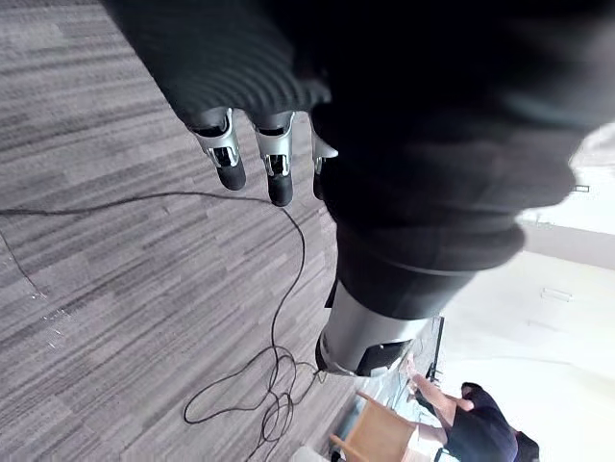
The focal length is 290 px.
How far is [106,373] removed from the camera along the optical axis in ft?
2.28

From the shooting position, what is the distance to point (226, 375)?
1.00m

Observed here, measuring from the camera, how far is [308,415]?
1.54 meters

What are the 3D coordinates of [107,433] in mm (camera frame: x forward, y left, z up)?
(732, 530, -486)

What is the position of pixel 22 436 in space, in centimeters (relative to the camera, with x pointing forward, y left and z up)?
(58.6, 61.2, -40.6)

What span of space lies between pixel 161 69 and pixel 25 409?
848mm

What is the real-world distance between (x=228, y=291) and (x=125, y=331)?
0.943ft

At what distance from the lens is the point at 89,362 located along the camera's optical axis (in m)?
0.66

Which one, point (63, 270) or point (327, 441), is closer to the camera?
point (63, 270)

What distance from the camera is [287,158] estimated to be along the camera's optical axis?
16.2 cm

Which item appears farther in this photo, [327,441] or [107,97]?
[327,441]

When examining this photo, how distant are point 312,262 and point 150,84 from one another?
81.6cm

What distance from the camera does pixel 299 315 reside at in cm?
123.9

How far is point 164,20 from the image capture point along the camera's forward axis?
6.1 cm

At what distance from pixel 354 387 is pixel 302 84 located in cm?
214.0

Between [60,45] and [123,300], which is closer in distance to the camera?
[60,45]

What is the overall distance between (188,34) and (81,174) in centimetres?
65.5

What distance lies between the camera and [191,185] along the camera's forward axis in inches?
28.68

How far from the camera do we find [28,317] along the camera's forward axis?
1.808 feet

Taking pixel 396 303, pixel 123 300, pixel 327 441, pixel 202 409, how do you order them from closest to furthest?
pixel 396 303
pixel 123 300
pixel 202 409
pixel 327 441

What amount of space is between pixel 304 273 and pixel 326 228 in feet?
0.70

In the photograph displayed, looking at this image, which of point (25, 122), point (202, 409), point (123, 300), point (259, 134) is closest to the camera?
point (259, 134)

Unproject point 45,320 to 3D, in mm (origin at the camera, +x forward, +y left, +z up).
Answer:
(575, 540, -156)
